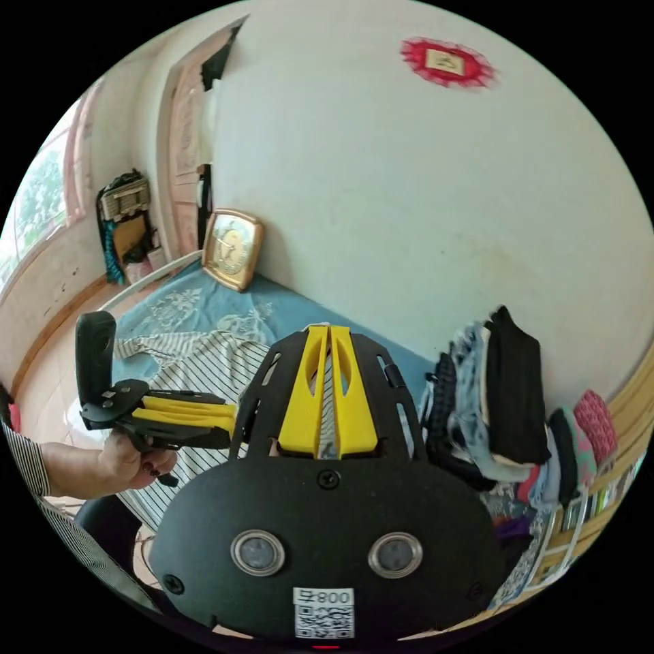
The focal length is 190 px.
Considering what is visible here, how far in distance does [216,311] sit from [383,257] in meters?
0.762

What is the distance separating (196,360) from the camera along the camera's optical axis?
0.617 m

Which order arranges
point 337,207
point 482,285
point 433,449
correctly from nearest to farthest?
1. point 433,449
2. point 482,285
3. point 337,207

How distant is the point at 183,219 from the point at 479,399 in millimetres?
2250

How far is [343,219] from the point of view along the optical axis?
2.109ft

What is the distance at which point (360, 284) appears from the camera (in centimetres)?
77.7

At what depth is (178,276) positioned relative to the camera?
91.7cm

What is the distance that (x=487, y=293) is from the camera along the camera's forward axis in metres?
0.525

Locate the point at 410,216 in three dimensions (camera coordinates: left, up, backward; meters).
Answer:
(-0.268, 0.379, -0.529)

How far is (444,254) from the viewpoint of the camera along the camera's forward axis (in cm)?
54.1

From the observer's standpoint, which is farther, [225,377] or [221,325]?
[221,325]

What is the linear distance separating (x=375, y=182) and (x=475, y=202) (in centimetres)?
32.6

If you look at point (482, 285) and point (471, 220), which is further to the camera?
point (482, 285)

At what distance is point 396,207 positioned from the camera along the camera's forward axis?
532mm

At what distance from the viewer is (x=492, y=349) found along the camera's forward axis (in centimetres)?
37.3

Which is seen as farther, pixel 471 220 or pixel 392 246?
pixel 392 246

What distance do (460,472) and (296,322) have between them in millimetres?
824

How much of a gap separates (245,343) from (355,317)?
19.62 inches

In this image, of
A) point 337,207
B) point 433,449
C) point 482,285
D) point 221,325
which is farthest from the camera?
point 221,325

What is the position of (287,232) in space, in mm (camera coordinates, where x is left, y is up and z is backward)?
(191, 456, -794)

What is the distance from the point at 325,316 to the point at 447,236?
1.975 ft

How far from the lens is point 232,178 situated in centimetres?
72.9

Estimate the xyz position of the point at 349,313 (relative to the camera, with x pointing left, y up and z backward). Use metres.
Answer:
(-0.098, 0.089, -0.893)
